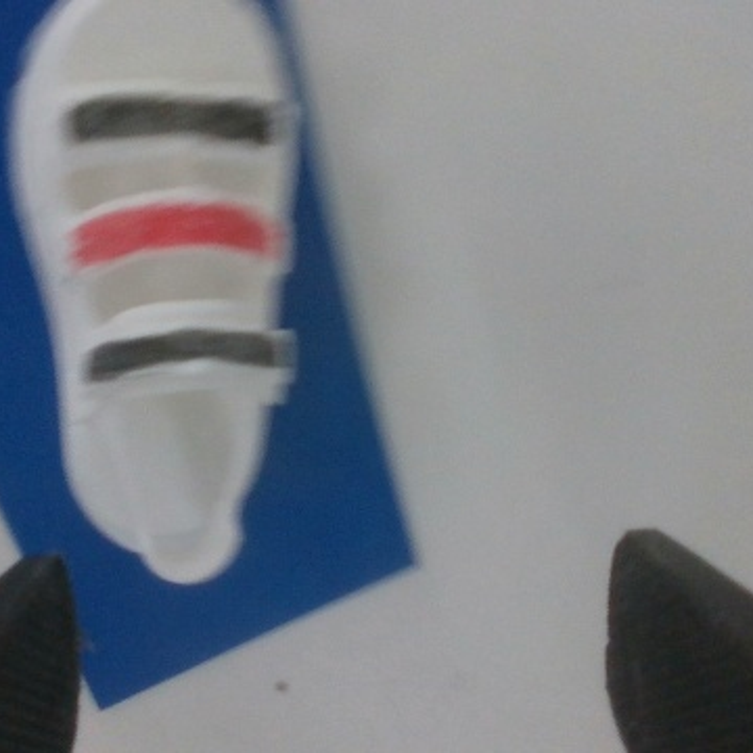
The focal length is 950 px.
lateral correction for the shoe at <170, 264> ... left
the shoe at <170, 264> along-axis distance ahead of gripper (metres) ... 0.09
